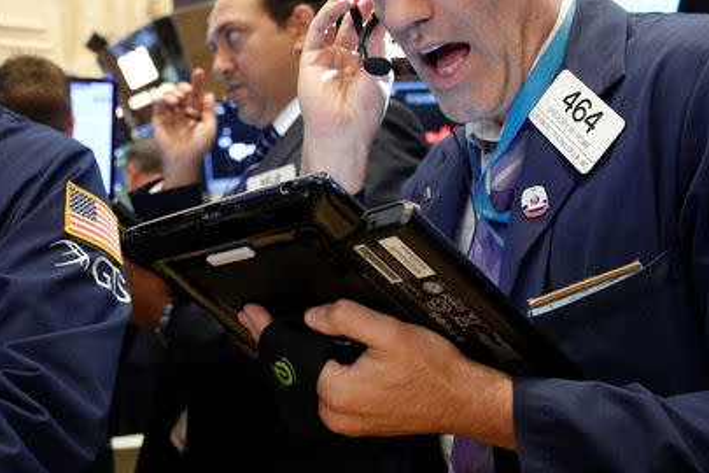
What is the length of the black tablet at (x=336, y=265) at its widest or tallest, whichever is longer? Answer in a sentence. That's around 32.3 centimetres.
the blue lanyard at (x=519, y=118) how wide
Tell me briefly. About 1.7 centimetres across.
Estimate the distance between the camera and the blue lanyard at (x=519, y=118). Tell me briefly. 97.8 centimetres.
How far is the black tablet at (x=336, y=265) from the blue lanyard at (x=519, y=118)? Tell me briefly. ~28.4 centimetres
